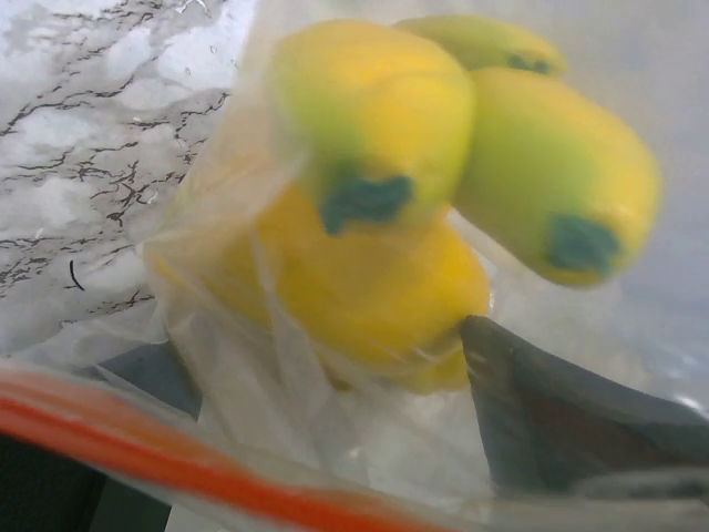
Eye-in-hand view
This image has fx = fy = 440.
Query: Determine the left-right offset of the orange strip from the fingertips. [inches]
Result: 1.7 inches left
Query: How far do I shift left or right to line up with the fruit bag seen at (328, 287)? [inches]
Result: 0.1 inches left
Query: How far does the camera sit from the orange strip? [inches]
Result: approximately 2.8 inches
Query: Estimate the distance between the camera and the fruit bag. [inches]
Result: approximately 5.5 inches
